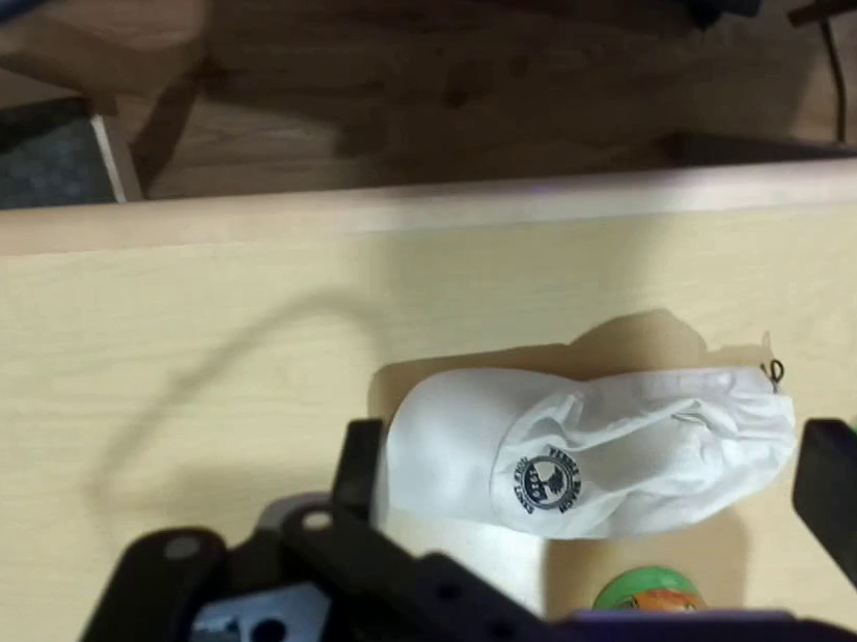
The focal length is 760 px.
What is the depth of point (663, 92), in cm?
113.1
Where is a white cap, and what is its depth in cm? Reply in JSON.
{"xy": [544, 454], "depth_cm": 52.3}
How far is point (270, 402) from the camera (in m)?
0.543
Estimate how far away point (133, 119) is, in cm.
108.4
